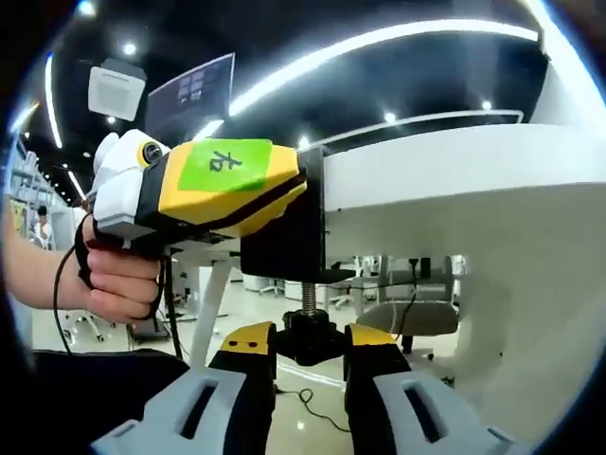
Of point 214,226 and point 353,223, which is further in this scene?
point 353,223

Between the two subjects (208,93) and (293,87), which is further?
(293,87)

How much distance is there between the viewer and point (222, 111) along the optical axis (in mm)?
672

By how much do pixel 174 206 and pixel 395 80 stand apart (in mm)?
2967

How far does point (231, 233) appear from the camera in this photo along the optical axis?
0.272ft

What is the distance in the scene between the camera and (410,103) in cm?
229.1

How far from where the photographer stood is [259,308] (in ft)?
7.803

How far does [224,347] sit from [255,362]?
0.017 meters

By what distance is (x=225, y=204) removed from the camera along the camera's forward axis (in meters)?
0.058

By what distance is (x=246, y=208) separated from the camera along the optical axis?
0.066 metres

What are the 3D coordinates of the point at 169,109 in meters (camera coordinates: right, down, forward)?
(-0.713, -0.591, 0.672)

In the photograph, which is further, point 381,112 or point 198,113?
point 381,112

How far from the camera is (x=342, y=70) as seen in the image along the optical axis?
1.942 metres

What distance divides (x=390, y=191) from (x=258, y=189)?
0.045m

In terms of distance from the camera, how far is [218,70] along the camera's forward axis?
0.610 metres

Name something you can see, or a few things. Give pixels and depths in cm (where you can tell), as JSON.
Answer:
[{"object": "white desk", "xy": [454, 171], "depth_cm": 5.2}, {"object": "white leg", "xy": [213, 303], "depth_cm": 51.2}, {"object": "black clamp fixture", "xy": [284, 237], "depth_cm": 8.2}, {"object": "black knob", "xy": [311, 336], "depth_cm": 8.9}, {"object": "floor cable", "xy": [308, 398]}]

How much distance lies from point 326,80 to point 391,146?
280.8 cm

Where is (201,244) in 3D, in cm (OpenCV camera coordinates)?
(-6.0, 0.9, 9.6)
